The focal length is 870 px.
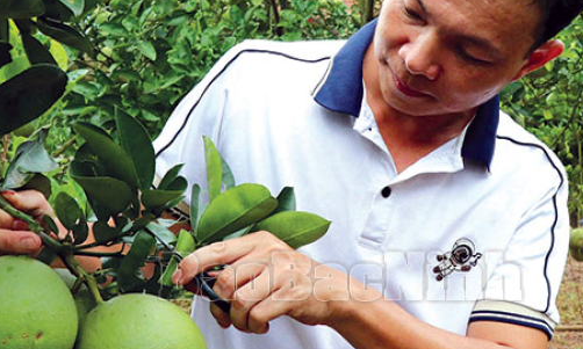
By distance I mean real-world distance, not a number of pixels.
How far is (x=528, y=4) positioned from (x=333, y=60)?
0.40 metres

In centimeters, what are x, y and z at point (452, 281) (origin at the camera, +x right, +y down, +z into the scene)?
(29, 19, 157)

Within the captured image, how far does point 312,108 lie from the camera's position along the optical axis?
5.10ft

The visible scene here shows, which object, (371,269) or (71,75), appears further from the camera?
(71,75)

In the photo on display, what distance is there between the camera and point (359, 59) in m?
1.57

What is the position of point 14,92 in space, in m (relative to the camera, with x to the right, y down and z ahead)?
(-0.26, -0.08, 0.81)

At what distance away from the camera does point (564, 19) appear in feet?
4.64

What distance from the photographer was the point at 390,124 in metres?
1.57

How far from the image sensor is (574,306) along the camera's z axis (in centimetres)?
479

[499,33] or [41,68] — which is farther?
[499,33]

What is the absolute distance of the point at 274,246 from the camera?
91 centimetres

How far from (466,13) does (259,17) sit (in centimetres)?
168

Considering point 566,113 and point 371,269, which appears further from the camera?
point 566,113

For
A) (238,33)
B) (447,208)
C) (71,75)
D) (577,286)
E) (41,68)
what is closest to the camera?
(41,68)

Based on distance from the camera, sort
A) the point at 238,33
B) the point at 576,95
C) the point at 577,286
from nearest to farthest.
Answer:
the point at 238,33
the point at 576,95
the point at 577,286

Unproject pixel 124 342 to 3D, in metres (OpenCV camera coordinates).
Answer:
(-0.15, 0.15, 0.80)

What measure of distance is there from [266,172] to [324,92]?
6.9 inches

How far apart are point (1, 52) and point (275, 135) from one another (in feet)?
2.59

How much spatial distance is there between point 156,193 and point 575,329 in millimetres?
3860

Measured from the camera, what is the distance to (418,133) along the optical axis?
157cm

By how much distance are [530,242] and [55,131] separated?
6.48 feet

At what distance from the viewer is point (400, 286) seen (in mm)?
1523

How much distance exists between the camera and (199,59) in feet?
7.95
